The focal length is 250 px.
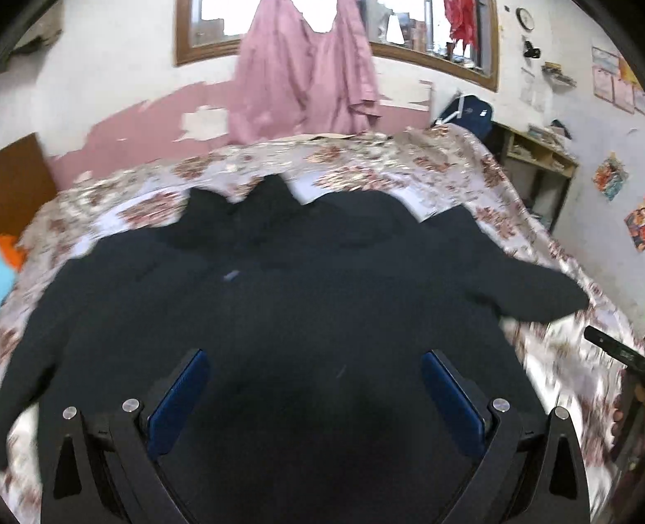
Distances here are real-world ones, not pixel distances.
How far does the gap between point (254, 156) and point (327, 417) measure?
828 millimetres

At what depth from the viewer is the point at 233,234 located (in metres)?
0.38

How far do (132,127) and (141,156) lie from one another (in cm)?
16.2

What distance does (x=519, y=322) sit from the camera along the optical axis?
0.26 metres

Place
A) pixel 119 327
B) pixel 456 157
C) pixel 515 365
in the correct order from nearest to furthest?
pixel 515 365
pixel 119 327
pixel 456 157

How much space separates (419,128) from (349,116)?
433 mm

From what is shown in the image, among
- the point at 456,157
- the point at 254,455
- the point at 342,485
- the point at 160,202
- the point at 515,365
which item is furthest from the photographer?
the point at 456,157

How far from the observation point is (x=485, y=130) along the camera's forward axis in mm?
890

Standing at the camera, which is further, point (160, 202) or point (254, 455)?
point (160, 202)

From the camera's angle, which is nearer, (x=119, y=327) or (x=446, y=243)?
(x=119, y=327)

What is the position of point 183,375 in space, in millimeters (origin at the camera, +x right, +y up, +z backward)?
(-53, -42, -79)

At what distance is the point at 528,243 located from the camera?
0.56 metres

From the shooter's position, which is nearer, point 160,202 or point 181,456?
point 181,456

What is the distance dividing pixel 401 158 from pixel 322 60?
0.56 meters

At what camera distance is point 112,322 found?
0.20 meters

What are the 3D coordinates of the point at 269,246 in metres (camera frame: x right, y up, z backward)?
(-0.074, 0.022, -0.353)

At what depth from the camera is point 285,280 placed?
0.30 m

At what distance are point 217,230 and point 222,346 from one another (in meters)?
0.21

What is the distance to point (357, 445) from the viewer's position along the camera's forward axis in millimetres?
147

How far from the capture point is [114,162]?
2.911ft

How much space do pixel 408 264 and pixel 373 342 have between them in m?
0.11

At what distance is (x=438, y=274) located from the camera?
0.27 m

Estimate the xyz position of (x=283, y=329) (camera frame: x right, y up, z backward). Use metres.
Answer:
(-0.037, -0.065, -0.240)
